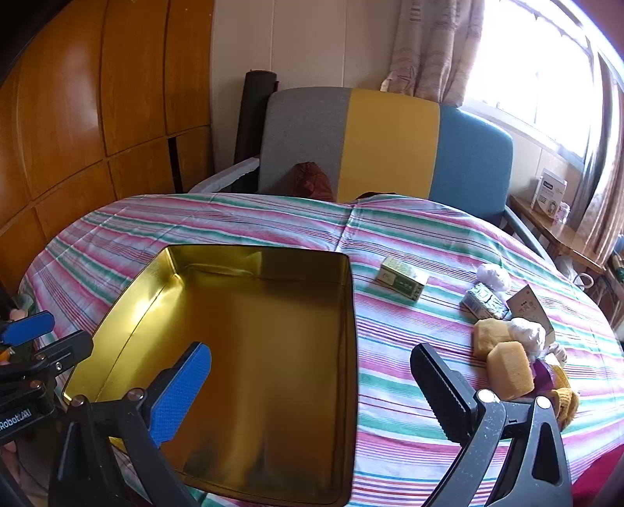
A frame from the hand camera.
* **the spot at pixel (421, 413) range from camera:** 19.3 centimetres
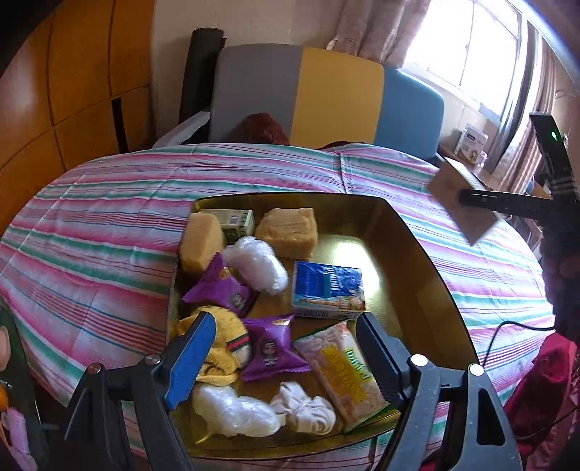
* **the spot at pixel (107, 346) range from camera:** 16.7 centimetres
